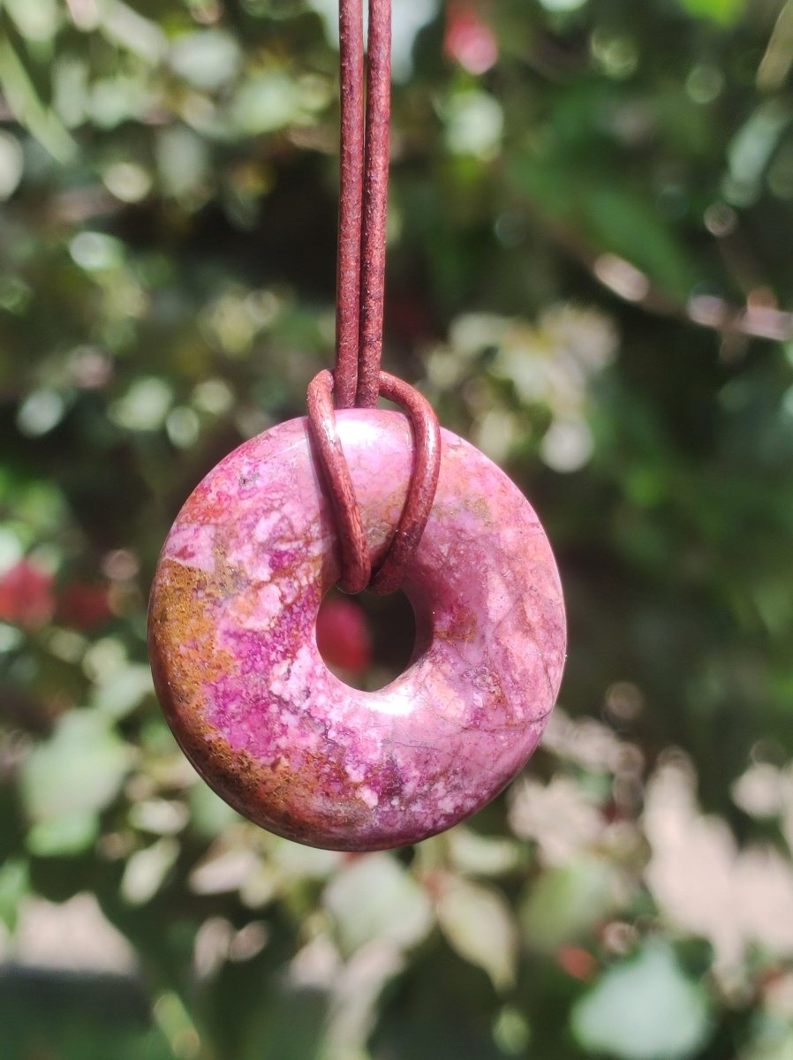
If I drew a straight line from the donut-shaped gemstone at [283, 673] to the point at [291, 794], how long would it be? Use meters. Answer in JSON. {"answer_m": 0.011}
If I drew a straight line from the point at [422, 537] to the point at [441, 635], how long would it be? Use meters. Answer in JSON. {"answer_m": 0.009}
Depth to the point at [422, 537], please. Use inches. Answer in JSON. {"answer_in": 5.9}
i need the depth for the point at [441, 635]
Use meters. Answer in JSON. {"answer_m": 0.150}
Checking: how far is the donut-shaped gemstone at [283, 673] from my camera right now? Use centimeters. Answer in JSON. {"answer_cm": 14.5}
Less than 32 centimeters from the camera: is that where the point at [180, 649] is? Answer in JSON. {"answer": true}
